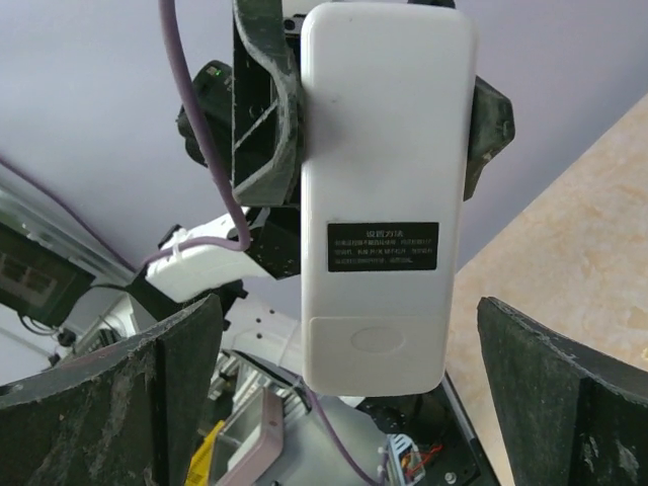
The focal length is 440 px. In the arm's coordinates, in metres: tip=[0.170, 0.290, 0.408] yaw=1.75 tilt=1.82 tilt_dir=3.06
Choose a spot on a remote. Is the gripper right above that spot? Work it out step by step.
Remote: pixel (382, 192)
Going straight down, the gripper lands at: (348, 306)
Gap right in the image ≈ 0.033 m
Gap up in the image ≈ 0.012 m
Image right, in the arm's axes = (cos(yaw), sin(yaw)) = (cos(1.75), sin(1.75)) = (-0.178, 0.984)
Image up, in the arm's axes = (-sin(yaw), cos(yaw)) = (-0.984, -0.178)
Move = gap right * image right + gap up * image up = 0.033 * (-0.178, 0.984) + 0.012 * (-0.984, -0.178) = (-0.018, 0.030) m
New position = tip + move = (0.170, 0.290) + (-0.018, 0.030) = (0.152, 0.320) m
Length of the move = sqrt((-0.018)^2 + 0.030^2) = 0.035 m
Lined up (within 0.02 m)? 0.035 >= 0.02, so no
